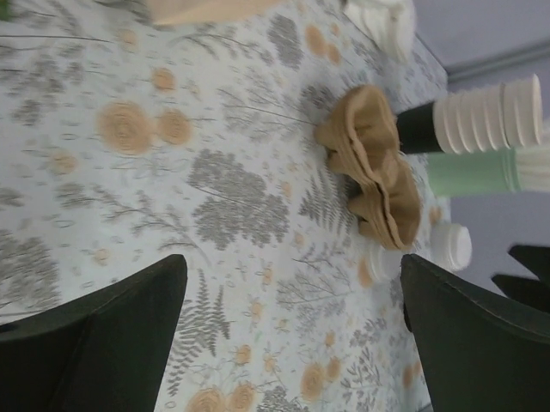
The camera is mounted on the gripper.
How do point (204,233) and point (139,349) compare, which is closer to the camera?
point (139,349)

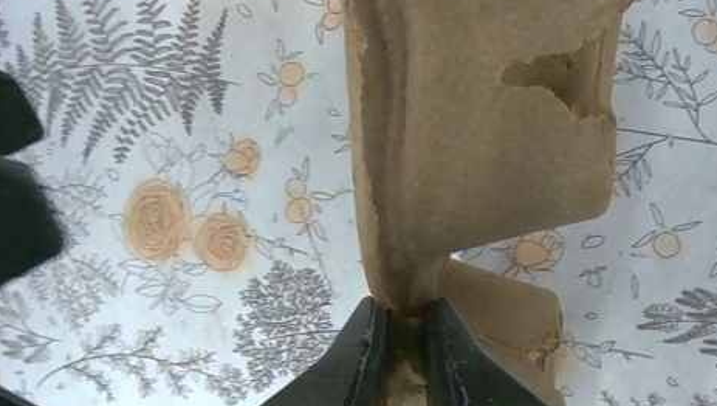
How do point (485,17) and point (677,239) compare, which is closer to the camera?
point (485,17)

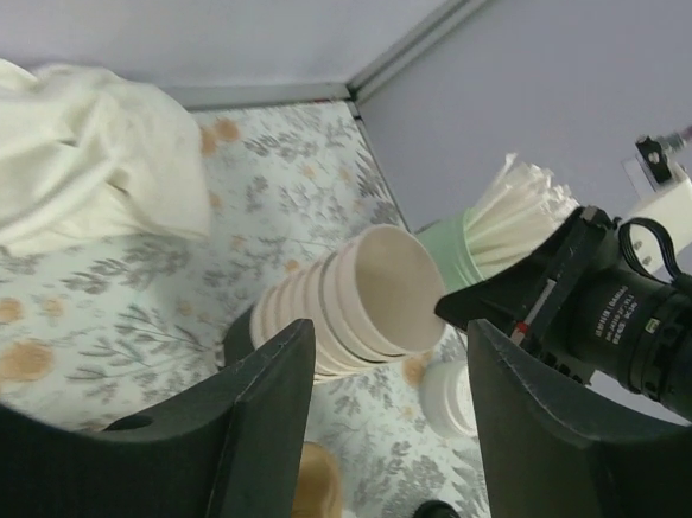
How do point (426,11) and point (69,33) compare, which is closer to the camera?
point (69,33)

